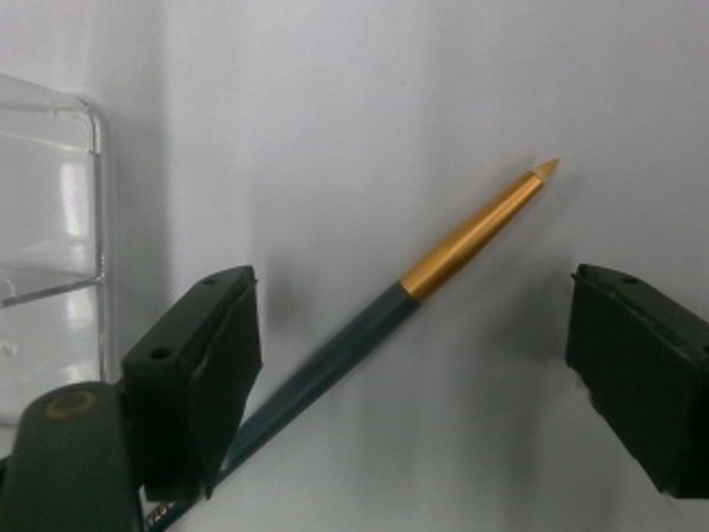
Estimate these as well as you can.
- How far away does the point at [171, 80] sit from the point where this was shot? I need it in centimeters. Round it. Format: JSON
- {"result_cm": 11}
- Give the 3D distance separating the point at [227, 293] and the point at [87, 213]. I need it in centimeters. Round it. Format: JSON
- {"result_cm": 6}
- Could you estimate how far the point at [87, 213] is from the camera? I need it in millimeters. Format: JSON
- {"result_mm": 115}
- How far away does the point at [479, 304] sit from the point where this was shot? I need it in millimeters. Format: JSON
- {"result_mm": 108}
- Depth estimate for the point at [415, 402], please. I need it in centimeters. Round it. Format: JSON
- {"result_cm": 11}
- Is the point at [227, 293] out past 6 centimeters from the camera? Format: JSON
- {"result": true}
